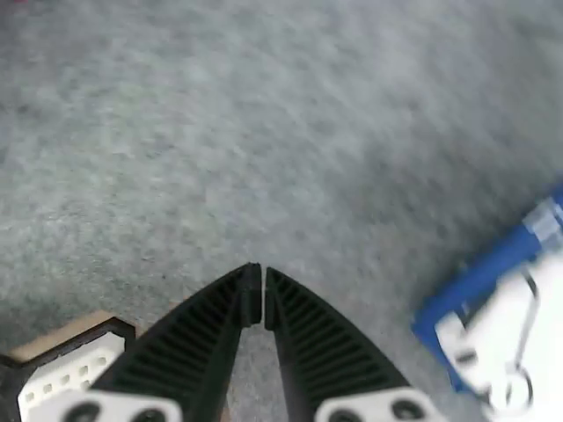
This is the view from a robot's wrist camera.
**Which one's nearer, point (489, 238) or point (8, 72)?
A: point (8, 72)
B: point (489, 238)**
A

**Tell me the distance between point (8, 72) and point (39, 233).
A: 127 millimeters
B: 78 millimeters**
B

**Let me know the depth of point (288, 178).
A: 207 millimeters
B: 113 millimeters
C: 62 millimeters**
A

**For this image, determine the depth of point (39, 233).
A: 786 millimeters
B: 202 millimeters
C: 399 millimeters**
B

